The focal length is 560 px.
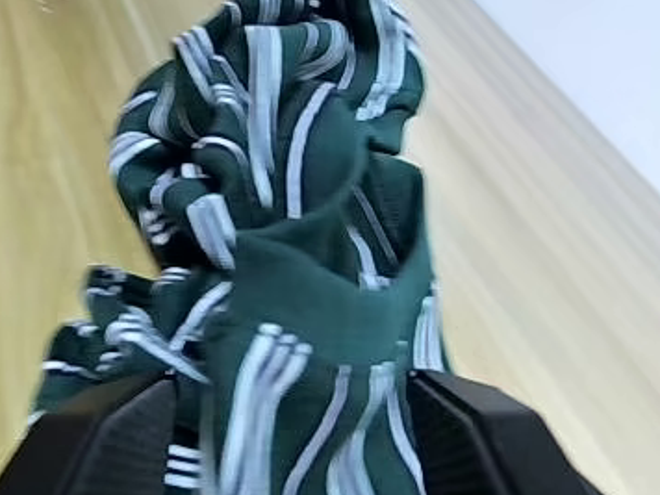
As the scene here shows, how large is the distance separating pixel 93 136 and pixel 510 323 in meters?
0.22

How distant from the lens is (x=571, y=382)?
295 mm

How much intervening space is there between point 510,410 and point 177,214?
127 mm

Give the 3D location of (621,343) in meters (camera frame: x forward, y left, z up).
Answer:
(0.371, -0.188, -0.063)

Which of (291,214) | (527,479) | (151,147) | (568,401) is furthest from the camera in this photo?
(568,401)

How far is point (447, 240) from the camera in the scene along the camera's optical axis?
332 millimetres

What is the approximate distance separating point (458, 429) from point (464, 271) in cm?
24.8

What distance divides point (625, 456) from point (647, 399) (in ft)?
0.24

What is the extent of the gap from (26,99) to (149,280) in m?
0.10

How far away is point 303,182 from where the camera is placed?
0.575 feet

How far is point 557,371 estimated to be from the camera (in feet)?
0.96

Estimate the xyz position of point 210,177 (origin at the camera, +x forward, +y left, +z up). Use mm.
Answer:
(176, 37, 21)

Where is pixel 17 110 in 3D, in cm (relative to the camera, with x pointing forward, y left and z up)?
(20.4, 11.1, 4.8)

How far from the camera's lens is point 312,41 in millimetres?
212

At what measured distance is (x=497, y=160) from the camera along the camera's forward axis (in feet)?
1.64

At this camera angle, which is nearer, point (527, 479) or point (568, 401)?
point (527, 479)

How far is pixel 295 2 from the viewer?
0.22 m

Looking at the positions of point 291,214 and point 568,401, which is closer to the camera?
point 291,214

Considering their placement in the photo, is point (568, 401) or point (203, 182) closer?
point (203, 182)

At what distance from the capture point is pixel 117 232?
0.621 feet

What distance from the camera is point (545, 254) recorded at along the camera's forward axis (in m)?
0.41

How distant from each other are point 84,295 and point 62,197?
4.3 centimetres

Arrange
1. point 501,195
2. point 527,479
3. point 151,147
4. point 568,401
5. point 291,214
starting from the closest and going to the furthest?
1. point 527,479
2. point 291,214
3. point 151,147
4. point 568,401
5. point 501,195
